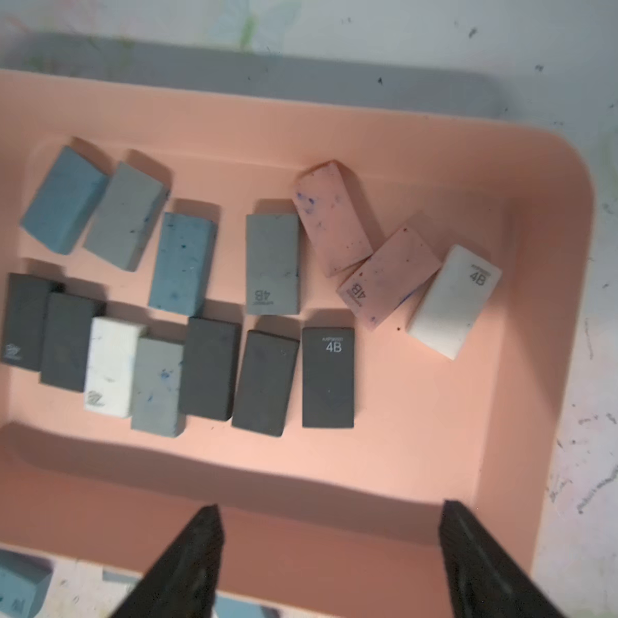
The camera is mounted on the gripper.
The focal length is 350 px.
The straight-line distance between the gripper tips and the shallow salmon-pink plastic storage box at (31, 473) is 19 centimeters.
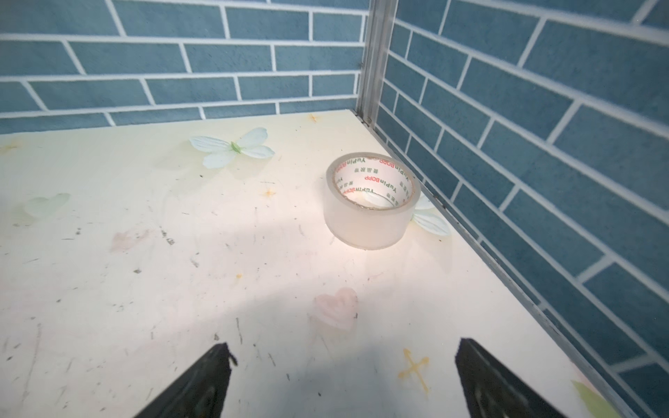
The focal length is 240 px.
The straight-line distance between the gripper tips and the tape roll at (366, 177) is 21 centimeters.
